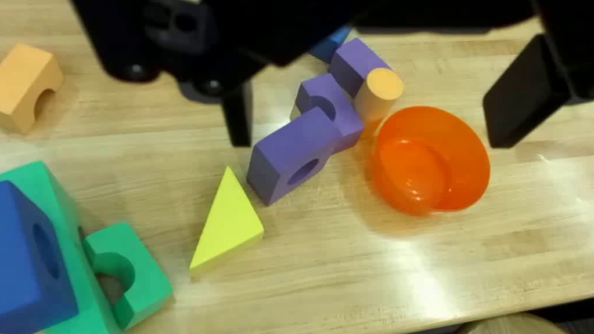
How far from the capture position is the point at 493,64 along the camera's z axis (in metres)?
0.638

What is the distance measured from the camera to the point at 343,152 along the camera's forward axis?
51.4 centimetres

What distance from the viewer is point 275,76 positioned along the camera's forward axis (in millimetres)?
549

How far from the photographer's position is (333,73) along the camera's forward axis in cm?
50.4

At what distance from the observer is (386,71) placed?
0.449 m

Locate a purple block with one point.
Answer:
(292, 149)

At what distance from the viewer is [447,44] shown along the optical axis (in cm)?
63.9

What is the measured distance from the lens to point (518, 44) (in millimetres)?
674

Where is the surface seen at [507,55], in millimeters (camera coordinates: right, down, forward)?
(313, -166, 655)

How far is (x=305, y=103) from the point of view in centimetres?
48.9
